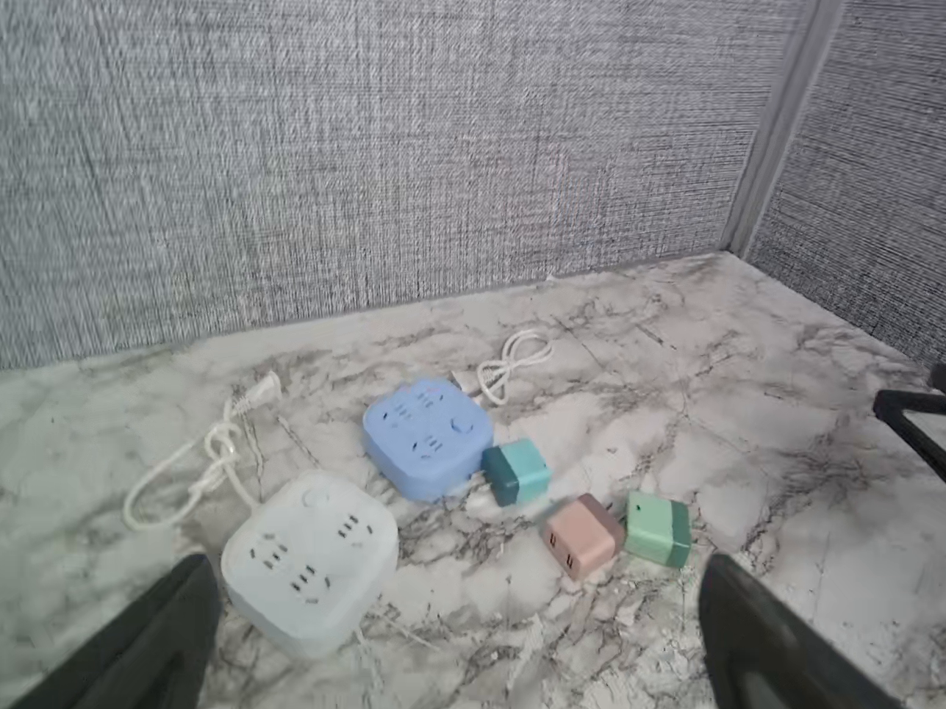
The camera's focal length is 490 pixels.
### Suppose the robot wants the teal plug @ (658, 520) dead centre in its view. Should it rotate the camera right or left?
right

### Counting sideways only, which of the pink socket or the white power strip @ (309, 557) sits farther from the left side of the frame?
the pink socket

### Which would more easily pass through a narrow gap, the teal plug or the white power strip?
the teal plug

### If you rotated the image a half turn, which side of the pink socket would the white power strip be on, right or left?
right

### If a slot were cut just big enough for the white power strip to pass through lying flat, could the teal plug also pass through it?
yes

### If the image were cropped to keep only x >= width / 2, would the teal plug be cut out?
no

